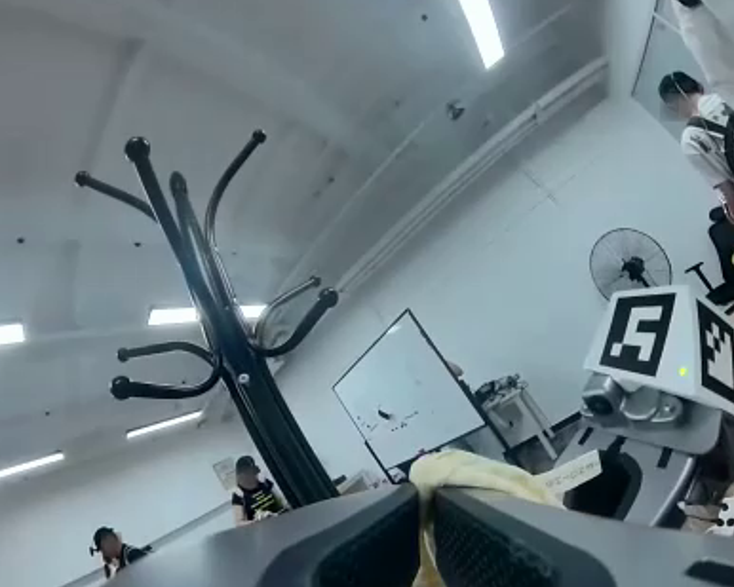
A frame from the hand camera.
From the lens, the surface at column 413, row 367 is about 6.0 ft away.
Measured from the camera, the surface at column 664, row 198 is 6.2 ft away.
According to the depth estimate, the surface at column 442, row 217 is 10.8 ft from the camera.
